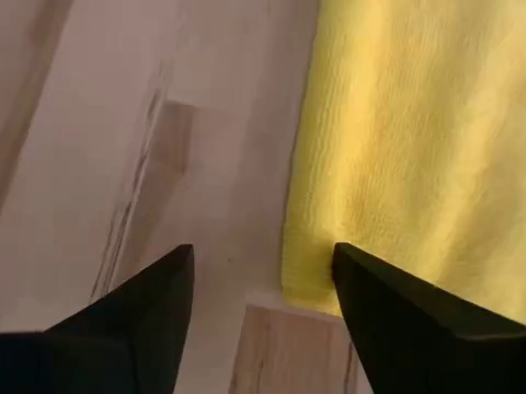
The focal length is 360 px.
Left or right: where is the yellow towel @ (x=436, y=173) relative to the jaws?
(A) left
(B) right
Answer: (B)
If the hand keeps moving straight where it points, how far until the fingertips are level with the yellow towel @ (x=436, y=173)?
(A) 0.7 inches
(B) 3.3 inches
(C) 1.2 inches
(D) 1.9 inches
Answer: (A)
